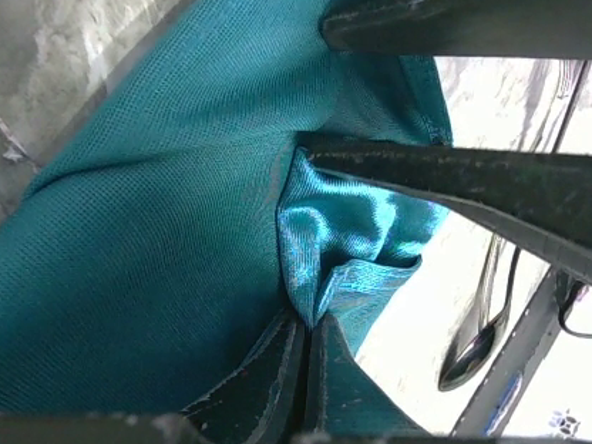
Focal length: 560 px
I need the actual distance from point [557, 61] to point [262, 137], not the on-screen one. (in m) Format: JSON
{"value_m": 0.201}
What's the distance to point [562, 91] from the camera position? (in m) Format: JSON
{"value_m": 0.279}
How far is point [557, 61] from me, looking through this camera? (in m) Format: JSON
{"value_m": 0.260}
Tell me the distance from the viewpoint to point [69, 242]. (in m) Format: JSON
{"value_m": 0.092}
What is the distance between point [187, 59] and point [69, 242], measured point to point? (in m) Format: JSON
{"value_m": 0.037}
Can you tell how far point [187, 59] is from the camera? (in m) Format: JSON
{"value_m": 0.099}
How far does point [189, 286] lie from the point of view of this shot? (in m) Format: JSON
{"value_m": 0.117}
